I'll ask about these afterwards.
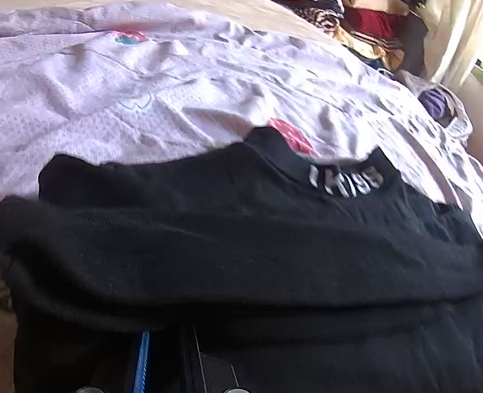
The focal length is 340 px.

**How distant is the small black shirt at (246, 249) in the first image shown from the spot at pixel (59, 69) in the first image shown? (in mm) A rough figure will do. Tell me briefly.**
About 258 mm.

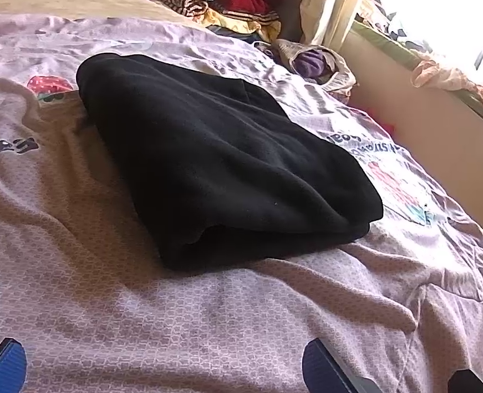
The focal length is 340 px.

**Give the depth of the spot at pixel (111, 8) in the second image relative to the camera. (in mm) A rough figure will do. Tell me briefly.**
It's 909 mm away.

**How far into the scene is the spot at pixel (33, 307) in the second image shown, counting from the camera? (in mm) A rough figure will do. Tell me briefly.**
Around 138 mm.

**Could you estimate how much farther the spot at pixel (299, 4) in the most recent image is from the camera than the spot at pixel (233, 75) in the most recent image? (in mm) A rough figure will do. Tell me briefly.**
My estimate is 1160 mm.

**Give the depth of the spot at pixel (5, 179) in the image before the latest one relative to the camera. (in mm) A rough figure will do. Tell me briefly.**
Estimated at 163 mm.

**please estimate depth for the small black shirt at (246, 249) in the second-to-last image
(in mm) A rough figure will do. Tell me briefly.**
I'd estimate 142 mm.

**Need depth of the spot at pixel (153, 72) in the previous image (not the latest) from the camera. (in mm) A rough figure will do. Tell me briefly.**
332 mm or so.

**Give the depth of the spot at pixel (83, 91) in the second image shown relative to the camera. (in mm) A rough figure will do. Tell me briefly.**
Estimated at 295 mm.

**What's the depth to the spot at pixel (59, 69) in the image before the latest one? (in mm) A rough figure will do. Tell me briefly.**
Roughly 274 mm.

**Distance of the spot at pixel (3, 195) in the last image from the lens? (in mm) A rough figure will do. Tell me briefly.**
It's 186 mm away.

